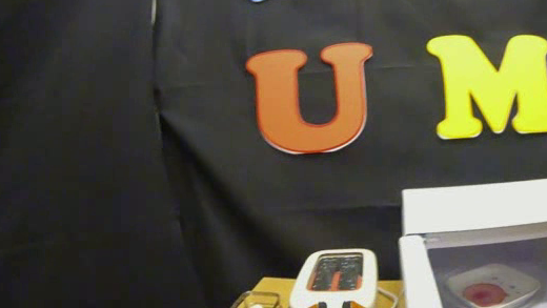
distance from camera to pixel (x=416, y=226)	0.406m
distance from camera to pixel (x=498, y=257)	0.515m
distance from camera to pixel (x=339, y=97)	0.761m
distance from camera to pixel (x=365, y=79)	0.747m
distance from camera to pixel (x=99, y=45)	0.680m
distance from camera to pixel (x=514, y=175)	0.651m
